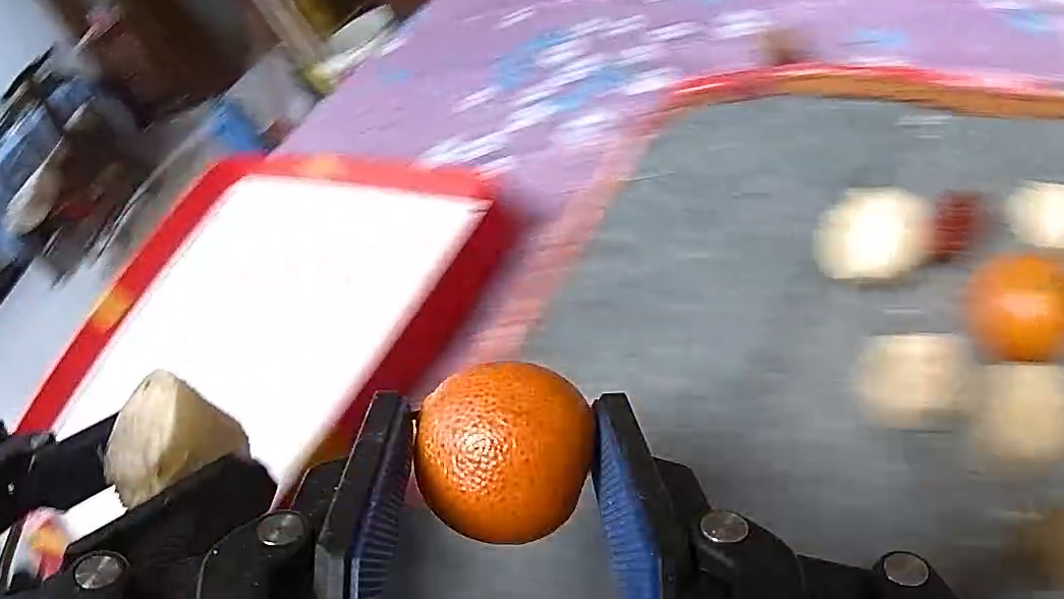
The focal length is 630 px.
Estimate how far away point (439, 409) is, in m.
0.109
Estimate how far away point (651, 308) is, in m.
0.217
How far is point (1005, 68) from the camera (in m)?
0.207
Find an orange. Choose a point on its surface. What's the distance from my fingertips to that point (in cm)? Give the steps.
Where the fingertips would meet: pixel (501, 421), depth ≈ 12.9 cm
Orange: pixel (505, 432), depth ≈ 10.2 cm
Forward = object depth − fingertip depth = 10.2 − 12.9 = -2.7 cm
Right of the fingertips ≈ 0.0 cm
Down from the fingertips ≈ -0.6 cm
Straight-line distance = √(forward² + right² + down²) = √((-2.7)² + 0.0² + (-0.6)²) = 2.8 cm
